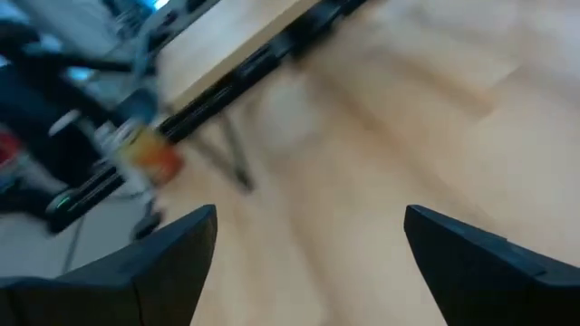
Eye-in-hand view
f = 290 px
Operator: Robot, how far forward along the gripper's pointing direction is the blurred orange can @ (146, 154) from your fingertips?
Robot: Counting only the direction the gripper points, the blurred orange can @ (146, 154) is ahead of the jaw tips by 0.326 m.
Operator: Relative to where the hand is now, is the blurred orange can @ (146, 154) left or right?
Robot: Compared with the jaws, the blurred orange can @ (146, 154) is off to the left.
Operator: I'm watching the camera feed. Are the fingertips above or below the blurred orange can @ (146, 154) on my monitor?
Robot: In the photo, the fingertips are below the blurred orange can @ (146, 154).
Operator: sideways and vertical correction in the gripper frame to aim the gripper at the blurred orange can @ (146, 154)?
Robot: Aligning the claw with the blurred orange can @ (146, 154) in the gripper's frame takes 0.227 m to the left and 0.085 m down.
